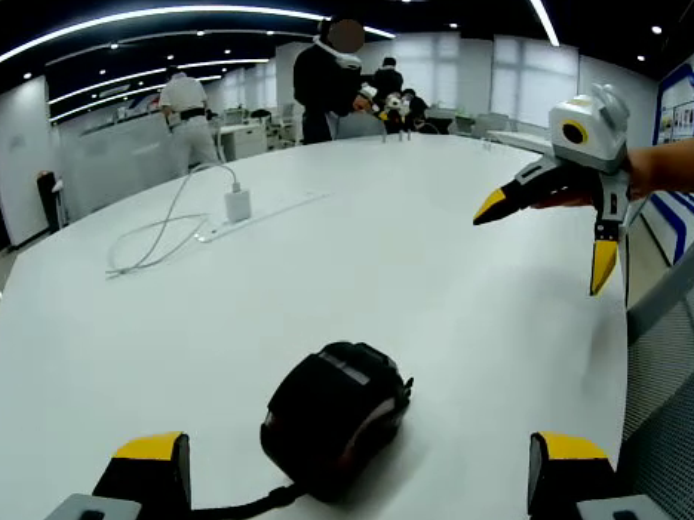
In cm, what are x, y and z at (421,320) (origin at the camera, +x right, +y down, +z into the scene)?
(7.3, 5.9, 29.8)

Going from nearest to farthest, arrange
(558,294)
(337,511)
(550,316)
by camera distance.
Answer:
(337,511), (550,316), (558,294)

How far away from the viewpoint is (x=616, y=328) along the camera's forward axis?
26.6 cm

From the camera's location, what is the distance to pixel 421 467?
0.167 m

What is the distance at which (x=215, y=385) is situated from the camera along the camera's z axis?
22.8cm

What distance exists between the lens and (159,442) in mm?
80

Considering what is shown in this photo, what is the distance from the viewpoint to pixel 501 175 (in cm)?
89.3

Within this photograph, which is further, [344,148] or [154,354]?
[344,148]

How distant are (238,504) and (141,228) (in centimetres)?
58.5

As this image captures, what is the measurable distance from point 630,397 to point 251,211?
613 mm

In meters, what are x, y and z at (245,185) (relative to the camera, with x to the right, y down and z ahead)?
(-0.255, -0.189, 0.749)

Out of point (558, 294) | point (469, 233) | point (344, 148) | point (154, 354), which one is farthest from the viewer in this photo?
point (344, 148)

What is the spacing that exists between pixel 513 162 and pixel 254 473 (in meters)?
1.363

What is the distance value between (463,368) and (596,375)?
142 mm

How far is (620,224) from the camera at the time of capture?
0.631 feet

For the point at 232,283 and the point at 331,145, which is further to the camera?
the point at 331,145

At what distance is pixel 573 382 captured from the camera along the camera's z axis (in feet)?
0.693

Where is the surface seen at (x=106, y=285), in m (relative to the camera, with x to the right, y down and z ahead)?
(-0.363, 0.025, 0.369)

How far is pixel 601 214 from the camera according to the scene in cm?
21.0

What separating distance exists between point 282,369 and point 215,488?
11.5 centimetres

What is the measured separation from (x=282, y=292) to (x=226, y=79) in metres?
7.255

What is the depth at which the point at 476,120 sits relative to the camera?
13.334ft
